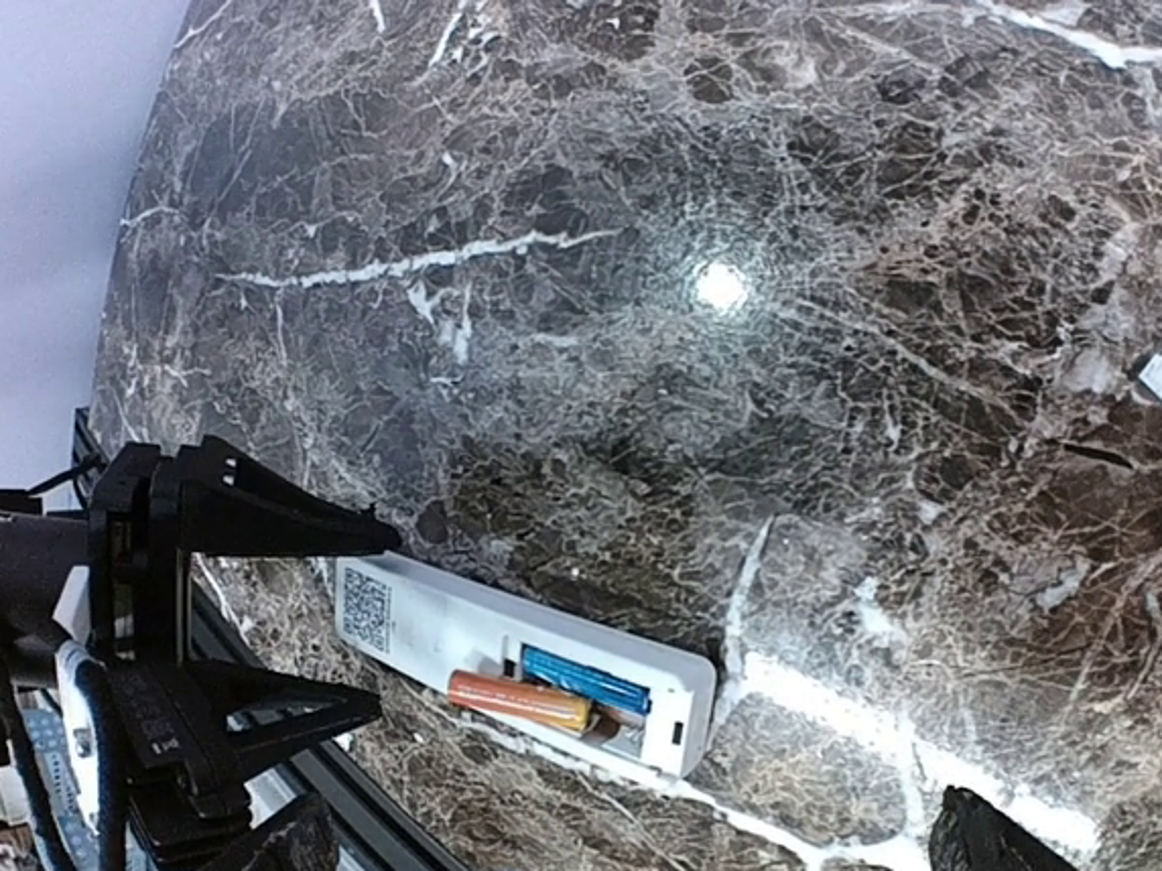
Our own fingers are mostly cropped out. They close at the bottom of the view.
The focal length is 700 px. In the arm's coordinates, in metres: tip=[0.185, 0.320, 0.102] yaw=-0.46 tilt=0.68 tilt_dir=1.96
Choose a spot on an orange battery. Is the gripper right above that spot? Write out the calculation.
Orange battery: pixel (498, 695)
Spot straight below the gripper: (817, 681)
Error right in the picture ≈ -0.085 m
Error up in the picture ≈ -0.010 m
Picture right, in the arm's axes = (cos(yaw), sin(yaw)) = (cos(-0.46), sin(-0.46)) = (0.896, -0.444)
Picture up, in the arm's axes = (-sin(yaw), cos(yaw)) = (0.444, 0.896)
Move = error right × picture right + error up × picture up = -0.085 × (0.896, -0.444) + (-0.010) × (0.444, 0.896) = (-0.081, 0.029) m
New position = tip + move = (0.185, 0.320) + (-0.081, 0.029) = (0.104, 0.349) m
Length of the move = √((-0.081)² + 0.029²) = 0.086 m
Lined up (within 0.02 m)? 0.086 ≥ 0.02, so no
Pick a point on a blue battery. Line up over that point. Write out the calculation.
Blue battery: pixel (575, 679)
Spot straight below the gripper: (817, 681)
Error right in the picture ≈ -0.064 m
Error up in the picture ≈ -0.002 m
Picture right, in the arm's axes = (cos(yaw), sin(yaw)) = (cos(-0.46), sin(-0.46)) = (0.896, -0.444)
Picture up, in the arm's axes = (-sin(yaw), cos(yaw)) = (0.444, 0.896)
Move = error right × picture right + error up × picture up = -0.064 × (0.896, -0.444) + (-0.002) × (0.444, 0.896) = (-0.058, 0.027) m
New position = tip + move = (0.185, 0.320) + (-0.058, 0.027) = (0.127, 0.347) m
Length of the move = √((-0.058)² + 0.027²) = 0.064 m
Already lined up (within 0.02 m)? 0.064 ≥ 0.02, so no
